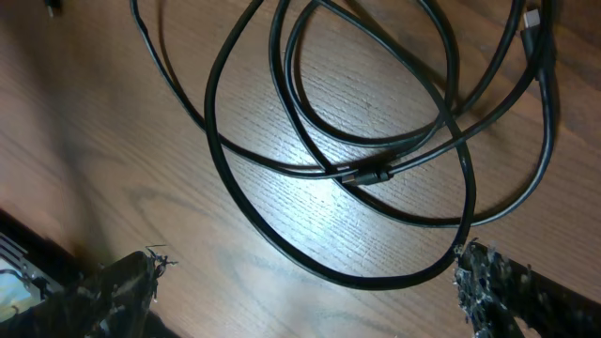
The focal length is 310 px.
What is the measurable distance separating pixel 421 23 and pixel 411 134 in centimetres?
6.2

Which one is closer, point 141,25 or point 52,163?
point 141,25

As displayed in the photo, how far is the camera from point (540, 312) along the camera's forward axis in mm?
63

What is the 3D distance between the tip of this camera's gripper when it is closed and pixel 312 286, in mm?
177

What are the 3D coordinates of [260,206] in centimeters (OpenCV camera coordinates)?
(-3.0, 3.1, 24.7)

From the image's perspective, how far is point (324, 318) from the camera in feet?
0.876

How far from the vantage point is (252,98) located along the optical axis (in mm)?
215

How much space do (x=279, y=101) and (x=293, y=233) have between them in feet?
0.343

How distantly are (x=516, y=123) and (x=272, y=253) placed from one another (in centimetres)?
19.6

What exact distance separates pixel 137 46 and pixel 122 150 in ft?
0.330

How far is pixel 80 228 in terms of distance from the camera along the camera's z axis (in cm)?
36.2

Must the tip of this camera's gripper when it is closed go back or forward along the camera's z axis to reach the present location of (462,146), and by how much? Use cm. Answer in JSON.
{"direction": "forward", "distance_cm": 6.0}

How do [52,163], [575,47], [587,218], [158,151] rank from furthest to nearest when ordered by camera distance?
[52,163] → [158,151] → [587,218] → [575,47]

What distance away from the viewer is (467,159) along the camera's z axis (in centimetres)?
15.2

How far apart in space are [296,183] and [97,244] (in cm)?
28.4

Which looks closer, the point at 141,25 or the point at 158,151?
the point at 141,25

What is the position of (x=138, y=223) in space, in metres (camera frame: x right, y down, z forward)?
(-0.166, 0.059, 0.316)

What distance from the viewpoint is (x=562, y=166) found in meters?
0.162

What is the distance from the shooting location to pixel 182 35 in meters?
0.218

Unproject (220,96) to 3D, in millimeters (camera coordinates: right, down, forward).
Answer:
(-57, -52, 225)

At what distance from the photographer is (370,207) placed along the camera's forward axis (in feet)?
0.674

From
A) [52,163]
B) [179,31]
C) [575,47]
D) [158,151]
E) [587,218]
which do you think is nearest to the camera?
[575,47]

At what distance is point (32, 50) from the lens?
281 millimetres

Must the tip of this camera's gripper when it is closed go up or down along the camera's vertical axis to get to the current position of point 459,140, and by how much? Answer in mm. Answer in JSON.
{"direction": "up", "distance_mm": 48}

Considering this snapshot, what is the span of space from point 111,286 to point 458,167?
180 mm

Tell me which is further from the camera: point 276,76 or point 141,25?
point 141,25

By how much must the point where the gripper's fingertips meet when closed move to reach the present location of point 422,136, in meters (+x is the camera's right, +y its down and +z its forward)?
(0.072, -0.053, 0.082)
